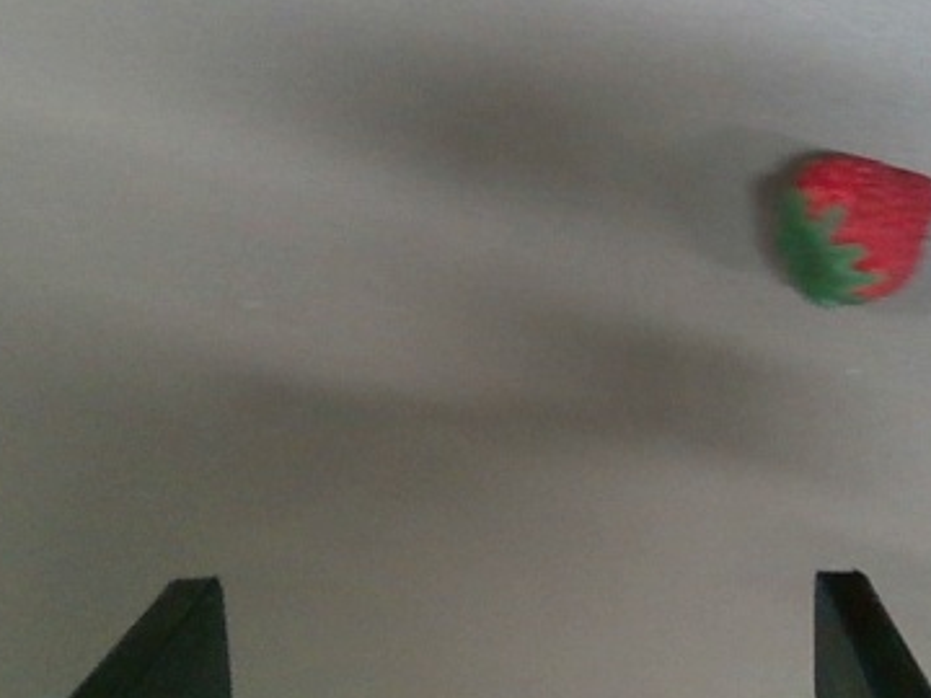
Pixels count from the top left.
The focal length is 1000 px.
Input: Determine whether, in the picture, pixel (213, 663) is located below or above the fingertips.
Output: below
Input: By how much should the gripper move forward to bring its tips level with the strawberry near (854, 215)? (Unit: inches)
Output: 1.9 in
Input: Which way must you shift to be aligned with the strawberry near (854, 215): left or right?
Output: right
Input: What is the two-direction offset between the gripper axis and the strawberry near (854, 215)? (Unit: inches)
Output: 2.6 in to the right; 2.2 in up
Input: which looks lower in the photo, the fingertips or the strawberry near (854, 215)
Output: the fingertips
